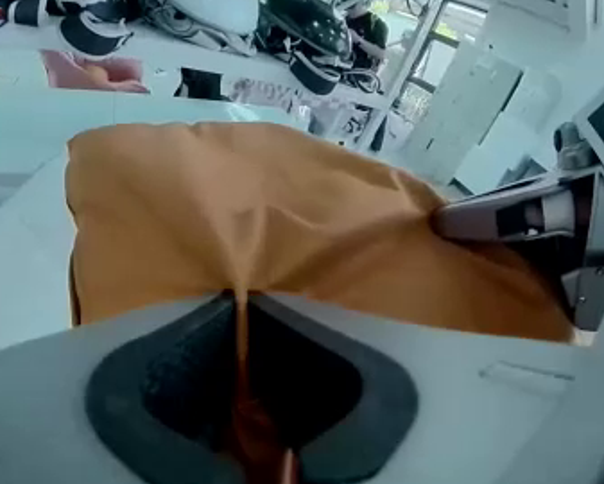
What depth does the camera see the spot at (461, 228) at?

196 mm.

How far back from the spot at (370, 131) is the spot at (293, 119) along the optical axis?

342 mm.

Is the spot at (420, 278) in front of the spot at (124, 115), as seen from the camera? True or false?

True.

Can you tell me whether the spot at (24, 94) or the spot at (461, 63) is closer to the camera?

The spot at (24, 94).

Tell me the distance between the spot at (24, 94) and the spot at (461, 228).

1389 mm.

How far is the spot at (124, 115) to the spot at (293, 119)?

921 mm.

